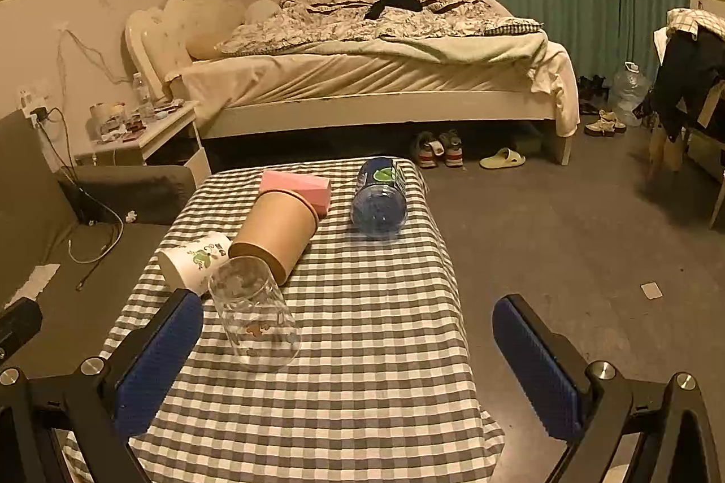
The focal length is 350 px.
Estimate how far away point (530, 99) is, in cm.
140.8
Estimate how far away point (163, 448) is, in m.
0.212
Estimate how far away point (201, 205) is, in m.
0.558
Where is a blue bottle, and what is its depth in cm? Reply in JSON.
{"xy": [379, 202], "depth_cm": 43.5}
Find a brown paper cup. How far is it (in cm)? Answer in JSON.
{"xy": [279, 227], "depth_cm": 37.6}
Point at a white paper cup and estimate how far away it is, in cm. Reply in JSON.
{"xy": [187, 266], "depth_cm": 34.3}
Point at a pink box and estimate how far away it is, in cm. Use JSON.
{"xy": [313, 189], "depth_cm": 48.2}
